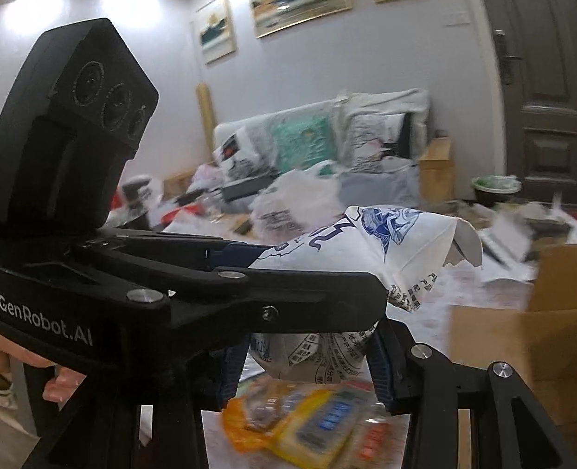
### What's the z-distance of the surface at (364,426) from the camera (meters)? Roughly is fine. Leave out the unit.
0.22

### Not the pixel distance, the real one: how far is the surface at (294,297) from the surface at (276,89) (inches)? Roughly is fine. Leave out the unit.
87

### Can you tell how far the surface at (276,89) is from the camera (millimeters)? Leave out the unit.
1972

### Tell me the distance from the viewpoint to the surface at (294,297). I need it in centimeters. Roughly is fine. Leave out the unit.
7

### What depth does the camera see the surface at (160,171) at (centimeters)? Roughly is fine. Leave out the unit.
212

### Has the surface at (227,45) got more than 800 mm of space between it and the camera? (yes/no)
Yes.

